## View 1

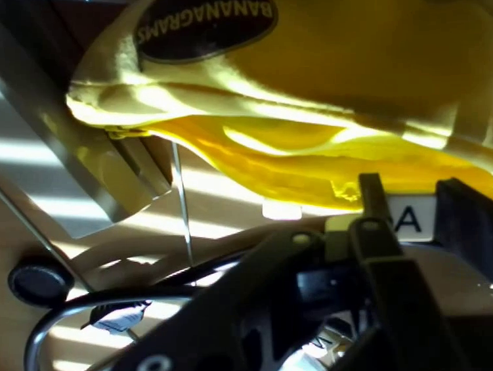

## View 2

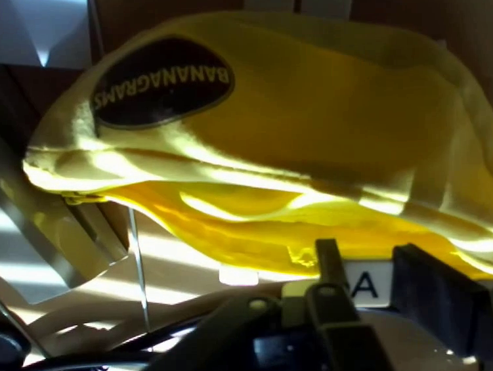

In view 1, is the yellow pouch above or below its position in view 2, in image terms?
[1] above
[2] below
[1]
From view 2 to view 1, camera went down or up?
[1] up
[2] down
[2]
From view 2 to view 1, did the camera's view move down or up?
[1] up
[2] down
[2]
